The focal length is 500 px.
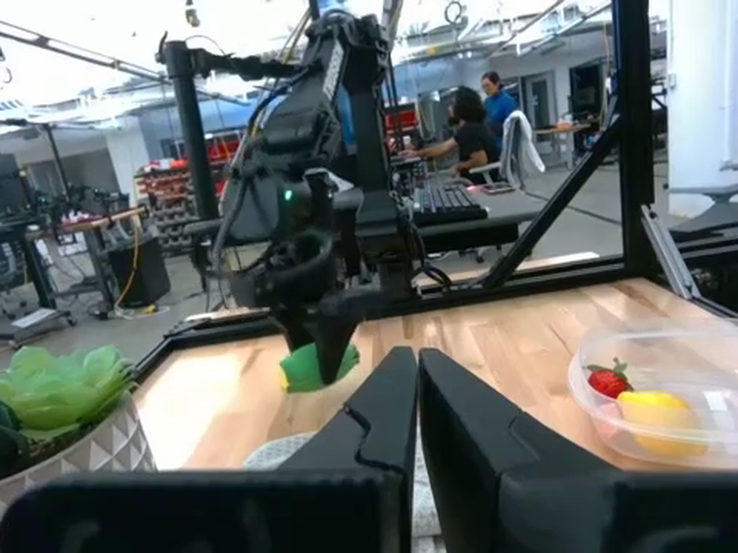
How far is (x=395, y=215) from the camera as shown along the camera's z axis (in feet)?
2.290

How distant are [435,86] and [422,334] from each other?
4164mm

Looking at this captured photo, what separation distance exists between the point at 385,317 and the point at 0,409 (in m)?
0.536

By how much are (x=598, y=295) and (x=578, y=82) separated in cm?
439.1

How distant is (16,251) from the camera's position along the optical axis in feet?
11.827

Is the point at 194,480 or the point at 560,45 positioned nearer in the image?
the point at 194,480

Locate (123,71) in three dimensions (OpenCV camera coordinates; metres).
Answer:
(-2.101, -1.758, 4.251)

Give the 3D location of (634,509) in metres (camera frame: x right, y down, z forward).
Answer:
(0.019, 0.017, 0.035)

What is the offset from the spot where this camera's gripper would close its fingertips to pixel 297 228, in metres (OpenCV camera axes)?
(-0.077, -0.065, 0.353)

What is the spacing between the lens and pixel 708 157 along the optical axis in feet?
11.330

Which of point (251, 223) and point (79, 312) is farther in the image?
point (79, 312)

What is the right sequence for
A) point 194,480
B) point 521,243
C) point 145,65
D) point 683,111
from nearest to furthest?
point 194,480 → point 521,243 → point 683,111 → point 145,65

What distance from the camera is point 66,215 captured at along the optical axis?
148.02 inches

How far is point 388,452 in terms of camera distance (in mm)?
62

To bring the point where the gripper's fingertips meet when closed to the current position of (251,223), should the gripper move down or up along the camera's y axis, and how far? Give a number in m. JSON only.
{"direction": "up", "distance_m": 0.067}

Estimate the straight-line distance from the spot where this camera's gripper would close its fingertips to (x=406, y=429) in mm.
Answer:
41

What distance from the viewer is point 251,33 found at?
424.1 cm

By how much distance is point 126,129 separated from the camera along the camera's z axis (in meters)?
4.367

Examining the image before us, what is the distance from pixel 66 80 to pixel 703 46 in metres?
4.865

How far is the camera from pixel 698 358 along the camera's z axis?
44.5 cm

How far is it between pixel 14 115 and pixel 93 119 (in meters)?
0.580

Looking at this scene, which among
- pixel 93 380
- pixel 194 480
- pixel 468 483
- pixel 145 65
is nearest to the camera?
pixel 194 480

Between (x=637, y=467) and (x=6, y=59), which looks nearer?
(x=637, y=467)

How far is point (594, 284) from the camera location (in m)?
0.737

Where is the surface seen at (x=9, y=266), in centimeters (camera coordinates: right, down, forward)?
(-261.5, -7.3, 359.7)

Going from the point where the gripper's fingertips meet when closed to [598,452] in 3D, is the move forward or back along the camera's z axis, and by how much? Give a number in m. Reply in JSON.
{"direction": "forward", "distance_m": 0.274}

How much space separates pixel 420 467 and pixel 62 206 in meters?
4.197
